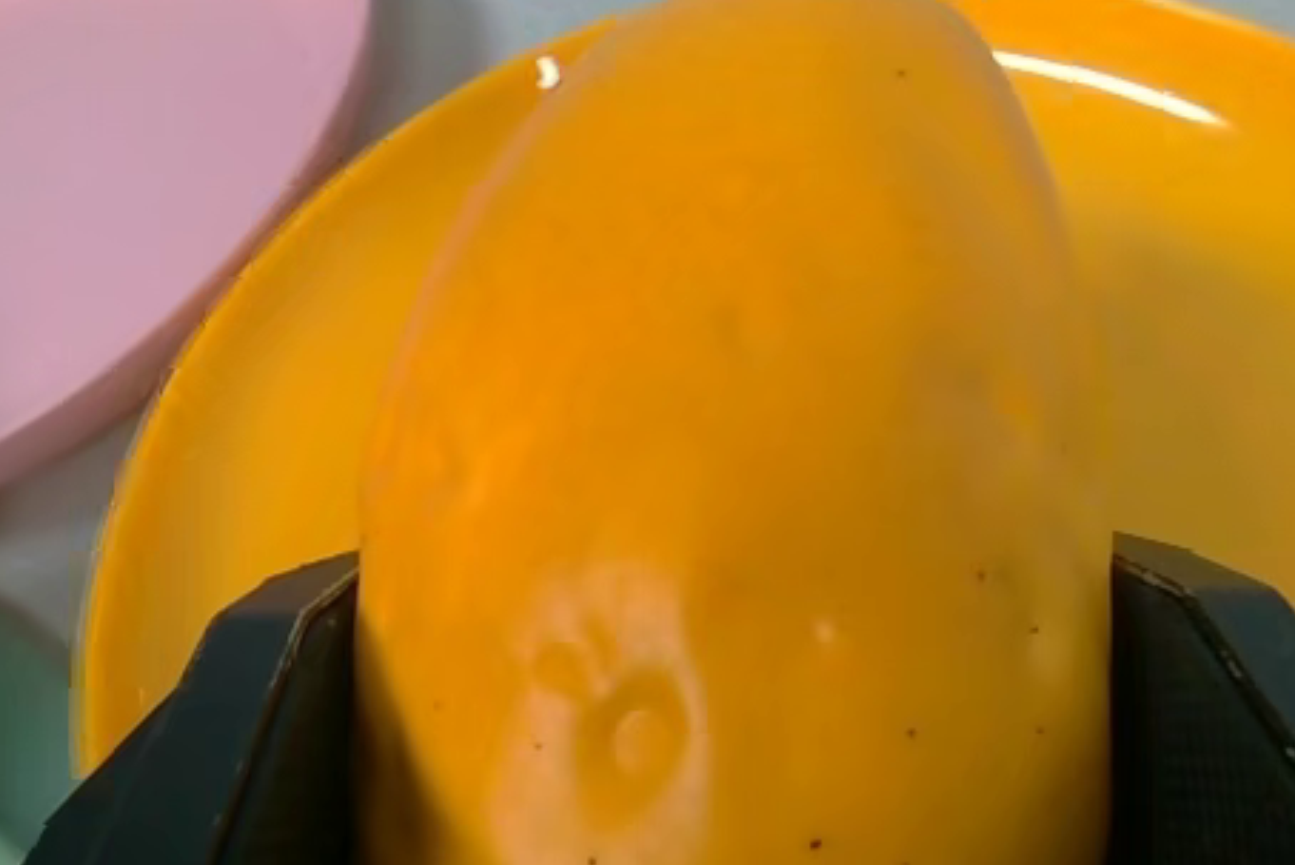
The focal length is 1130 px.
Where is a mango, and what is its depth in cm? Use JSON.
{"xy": [734, 632], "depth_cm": 6.6}
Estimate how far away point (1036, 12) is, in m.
0.178
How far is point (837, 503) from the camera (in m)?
0.068
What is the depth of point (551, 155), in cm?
8.2
